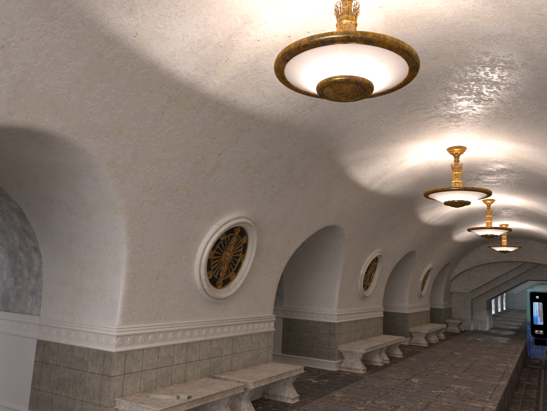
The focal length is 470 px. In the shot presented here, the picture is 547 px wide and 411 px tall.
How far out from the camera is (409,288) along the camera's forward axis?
1524 centimetres

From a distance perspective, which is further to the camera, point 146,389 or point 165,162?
point 146,389

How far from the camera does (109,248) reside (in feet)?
16.4

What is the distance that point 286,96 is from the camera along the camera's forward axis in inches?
199

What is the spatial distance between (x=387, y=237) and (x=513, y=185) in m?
3.02

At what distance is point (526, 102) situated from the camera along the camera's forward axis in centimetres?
517

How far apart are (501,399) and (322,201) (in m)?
4.74

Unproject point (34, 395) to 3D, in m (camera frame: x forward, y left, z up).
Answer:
(5.38, 2.72, -2.16)

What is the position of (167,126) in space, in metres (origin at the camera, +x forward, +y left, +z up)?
(4.53, 1.01, 0.75)

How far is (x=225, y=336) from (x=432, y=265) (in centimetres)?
1200

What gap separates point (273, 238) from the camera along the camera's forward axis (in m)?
7.29

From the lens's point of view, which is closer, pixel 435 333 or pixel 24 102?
pixel 24 102

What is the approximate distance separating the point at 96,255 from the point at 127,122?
1.70 m

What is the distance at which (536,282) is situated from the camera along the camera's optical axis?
51.5m

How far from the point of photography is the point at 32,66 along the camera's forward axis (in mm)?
3341

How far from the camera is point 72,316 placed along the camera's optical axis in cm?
529

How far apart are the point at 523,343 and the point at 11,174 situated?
58.4 ft

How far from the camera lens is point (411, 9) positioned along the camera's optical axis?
3.84m

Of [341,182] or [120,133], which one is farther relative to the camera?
[341,182]

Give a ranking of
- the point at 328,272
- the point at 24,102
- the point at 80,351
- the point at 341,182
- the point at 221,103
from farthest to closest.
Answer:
the point at 328,272
the point at 341,182
the point at 80,351
the point at 221,103
the point at 24,102

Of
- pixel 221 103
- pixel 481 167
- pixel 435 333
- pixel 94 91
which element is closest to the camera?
pixel 94 91

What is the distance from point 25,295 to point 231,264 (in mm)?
2656

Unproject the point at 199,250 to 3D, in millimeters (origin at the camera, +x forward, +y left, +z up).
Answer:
(5879, 918, -560)
